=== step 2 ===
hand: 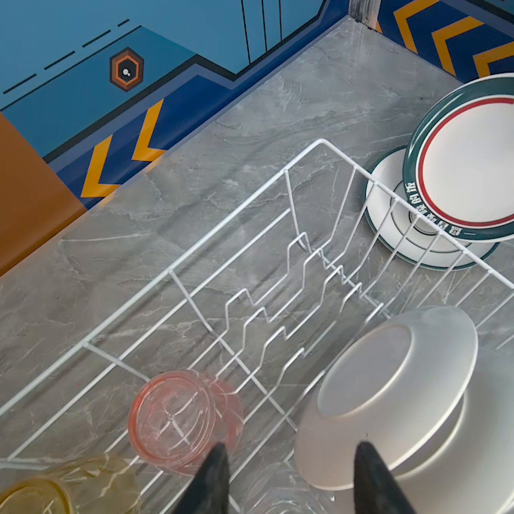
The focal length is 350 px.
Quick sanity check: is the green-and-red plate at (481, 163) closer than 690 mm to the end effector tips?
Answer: Yes.
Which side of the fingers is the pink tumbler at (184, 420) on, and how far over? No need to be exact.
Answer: 78 mm left.
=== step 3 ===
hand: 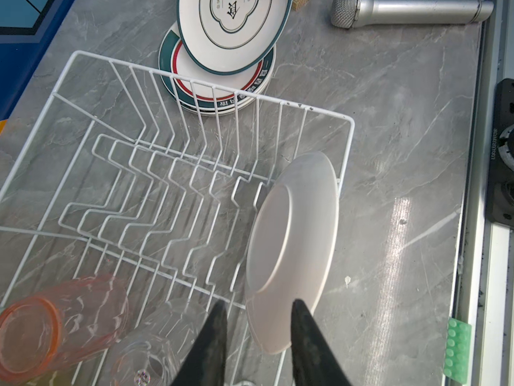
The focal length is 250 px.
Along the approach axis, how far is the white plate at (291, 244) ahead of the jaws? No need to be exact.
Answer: Approximately 88 mm.
